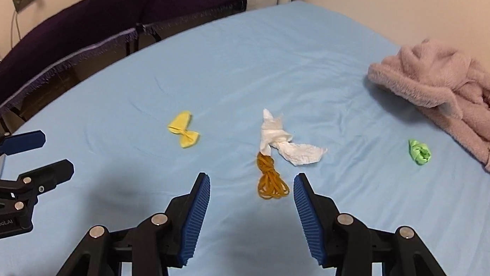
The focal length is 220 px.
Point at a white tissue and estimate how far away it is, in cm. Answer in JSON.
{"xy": [273, 136], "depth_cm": 32.0}
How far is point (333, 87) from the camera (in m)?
0.435
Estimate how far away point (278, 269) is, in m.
0.225
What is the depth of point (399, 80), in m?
0.309
